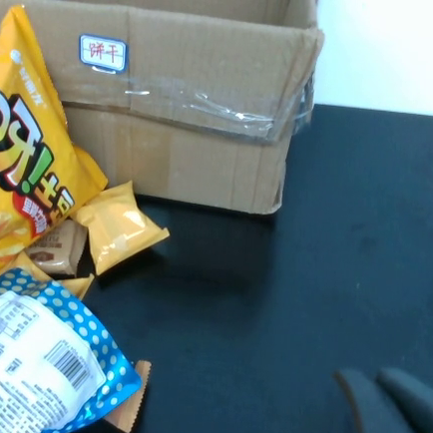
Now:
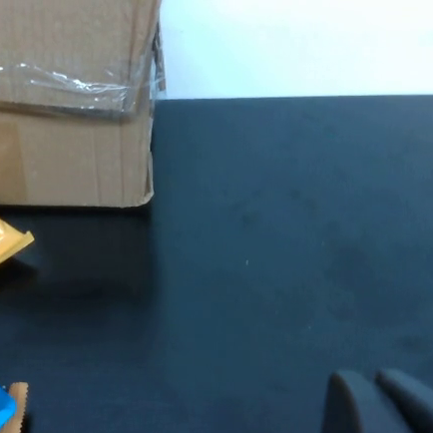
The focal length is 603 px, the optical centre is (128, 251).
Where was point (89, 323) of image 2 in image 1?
[206, 318]
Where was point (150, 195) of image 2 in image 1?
[277, 206]
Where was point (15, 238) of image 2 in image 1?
[153, 232]
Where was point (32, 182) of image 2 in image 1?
[174, 181]
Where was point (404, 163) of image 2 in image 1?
out of view
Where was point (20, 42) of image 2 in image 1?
[186, 72]
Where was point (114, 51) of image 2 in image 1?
[267, 89]
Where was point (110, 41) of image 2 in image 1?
[265, 81]
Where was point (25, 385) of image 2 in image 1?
[148, 364]
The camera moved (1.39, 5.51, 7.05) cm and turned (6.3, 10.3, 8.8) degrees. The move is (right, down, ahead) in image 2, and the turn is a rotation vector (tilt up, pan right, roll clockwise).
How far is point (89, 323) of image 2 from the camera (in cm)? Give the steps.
In image 1: (206, 318)
Lens distortion: small
Without the rotation = (206, 318) rotated by (-6.3, -10.3, -8.8) degrees = (112, 381)
Disparity in y = 381 - 323 = 58 px
Pixels from centre = 381 - 251 = 130 px
Depth = (focal length × move down - pixels from centre × move ahead) / disparity = (603 × 5.51 - 130 × 7.05) / 58 = (3322.53 - 916.5) / 58 = 2406.03 / 58 = 41.5 cm
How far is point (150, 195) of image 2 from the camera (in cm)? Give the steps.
In image 1: (277, 206)
Lens distortion: small
Without the rotation = (277, 206) rotated by (-6.3, -10.3, -8.8) degrees = (162, 259)
Disparity in y = 259 - 195 = 64 px
Pixels from centre = 259 - 251 = 8 px
Depth = (focal length × move down - pixels from centre × move ahead) / disparity = (603 × 5.51 - 8 × 7.05) / 64 = (3322.53 - 56.4) / 64 = 3266.13 / 64 = 51.0 cm
